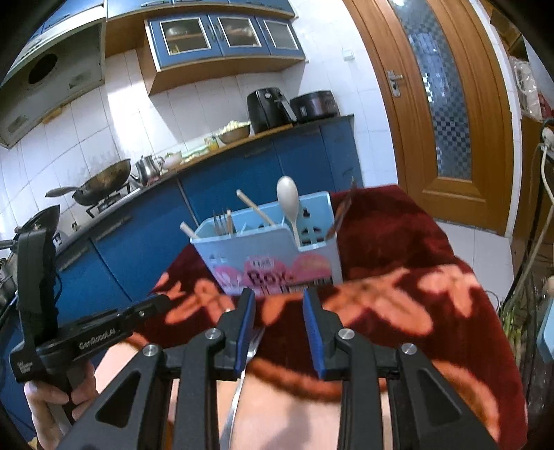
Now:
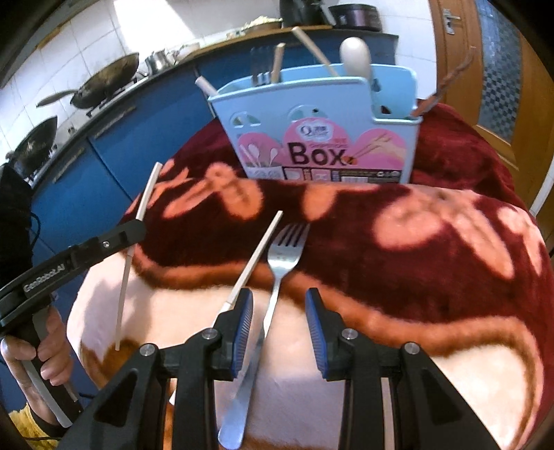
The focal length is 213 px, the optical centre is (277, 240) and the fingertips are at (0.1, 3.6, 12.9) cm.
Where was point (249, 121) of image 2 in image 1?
[219, 257]
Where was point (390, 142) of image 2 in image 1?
[315, 260]
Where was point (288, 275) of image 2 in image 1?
[251, 361]
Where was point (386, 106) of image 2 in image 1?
[315, 226]
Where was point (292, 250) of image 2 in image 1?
[252, 345]
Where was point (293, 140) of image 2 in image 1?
[250, 270]
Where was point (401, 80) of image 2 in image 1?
[321, 205]
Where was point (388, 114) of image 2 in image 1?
[319, 232]
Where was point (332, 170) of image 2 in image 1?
[281, 285]
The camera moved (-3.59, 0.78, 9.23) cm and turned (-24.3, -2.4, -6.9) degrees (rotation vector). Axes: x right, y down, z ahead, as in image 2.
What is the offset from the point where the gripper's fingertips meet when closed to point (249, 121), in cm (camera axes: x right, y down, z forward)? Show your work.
Match in image 1: (219, 257)
Lens distortion: too large to triangulate
Depth ≈ 17.1 cm
Right of the camera ≈ -2.6 cm
Down from the camera ≈ -10.8 cm
From the fingertips = (right, down, depth) - fingertips = (-2.6, -10.8, 17.1) - (0.1, 3.6, 12.9) = (-2.7, -14.4, 4.2) cm
Is that point where the fingertips would close? no
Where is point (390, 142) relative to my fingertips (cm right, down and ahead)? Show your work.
Match in image 1: (315, 260)
Lens distortion: too large to triangulate
Depth ≈ 14.7 cm
Right of the camera ≈ 9.5 cm
Down from the camera ≈ -8.2 cm
From the fingertips = (right, down, depth) - fingertips = (9.5, -8.2, 14.7) - (0.1, 3.6, 12.9) = (9.4, -11.8, 1.8) cm
Is that point where the fingertips would close? no
